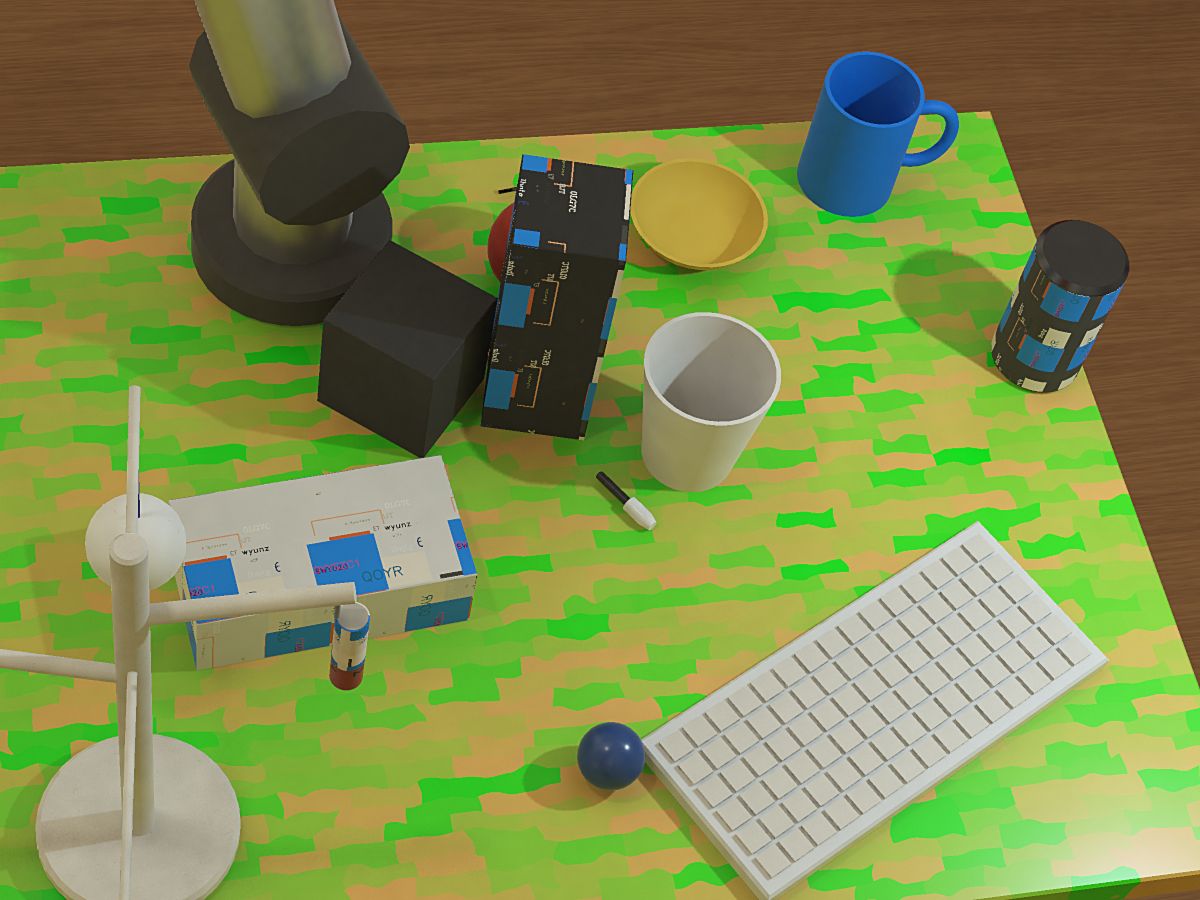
Q1. distance camera the plug @ (628, 503)
Options: 116 cm | 165 cm
A1. 165 cm

Q2. distance camera the point at (698, 789)
Options: 153 cm | 226 cm
A2. 153 cm

Q3. distance camera the keyboard @ (869, 710)
Options: 58 cm | 35 cm | 158 cm | 96 cm
A3. 158 cm

Q4. distance camera the point at (501, 257)
Options: 171 cm | 45 cm | 71 cm | 110 cm
A4. 171 cm

Q5. distance camera the cup @ (705, 387)
Options: 169 cm | 339 cm | 481 cm | 239 cm
A5. 169 cm

Q6. distance camera the box @ (556, 296)
Options: 156 cm | 228 cm | 107 cm
A6. 156 cm

Q7. Which is more close to camera, the point at (591, 825) or the point at (830, 359)?
Options: the point at (830, 359) | the point at (591, 825)
A7. the point at (591, 825)

Q8. Work out how far the point at (430, 476) is from the camera's viewpoint.
Options: 159 cm | 259 cm
A8. 159 cm

